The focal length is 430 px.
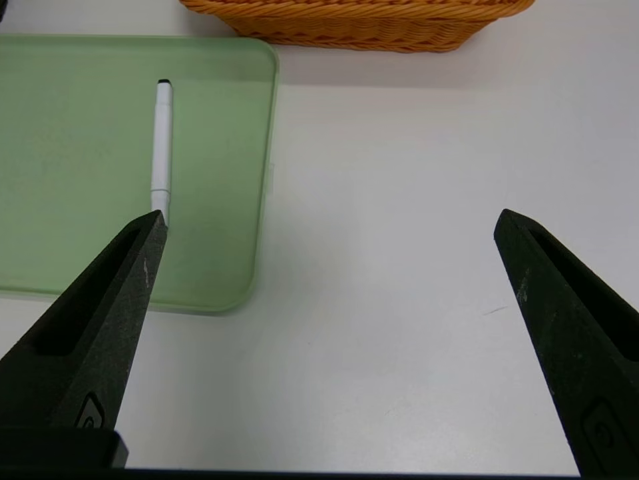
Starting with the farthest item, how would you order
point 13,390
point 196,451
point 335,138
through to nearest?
point 335,138 > point 196,451 > point 13,390

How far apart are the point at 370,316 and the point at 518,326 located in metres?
0.117

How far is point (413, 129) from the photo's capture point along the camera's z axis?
1.332ft

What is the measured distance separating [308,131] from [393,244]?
13.2 cm

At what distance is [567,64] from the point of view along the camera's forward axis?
424 mm

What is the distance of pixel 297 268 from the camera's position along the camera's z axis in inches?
14.56

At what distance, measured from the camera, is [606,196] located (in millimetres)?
386

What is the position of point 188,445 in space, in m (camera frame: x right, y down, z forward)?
(-0.103, 0.162, 0.331)

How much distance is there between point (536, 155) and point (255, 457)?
0.350m

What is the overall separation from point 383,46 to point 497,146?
0.144 m

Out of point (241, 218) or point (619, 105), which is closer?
point (241, 218)

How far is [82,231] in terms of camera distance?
380mm

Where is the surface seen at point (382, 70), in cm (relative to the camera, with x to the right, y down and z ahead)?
(6.0, -16.5, 42.5)

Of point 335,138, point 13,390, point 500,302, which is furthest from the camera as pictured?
point 335,138

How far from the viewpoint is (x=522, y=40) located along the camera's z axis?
1.419 feet

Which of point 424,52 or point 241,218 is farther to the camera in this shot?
point 424,52

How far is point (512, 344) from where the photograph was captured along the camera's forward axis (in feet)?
1.151

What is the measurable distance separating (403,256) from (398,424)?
5.26 inches

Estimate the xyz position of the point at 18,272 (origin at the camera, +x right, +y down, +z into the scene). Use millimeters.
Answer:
(-271, 29, 370)

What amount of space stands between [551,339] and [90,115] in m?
0.446

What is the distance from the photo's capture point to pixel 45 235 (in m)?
0.380

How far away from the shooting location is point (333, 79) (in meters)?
0.422

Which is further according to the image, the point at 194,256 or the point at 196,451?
the point at 194,256
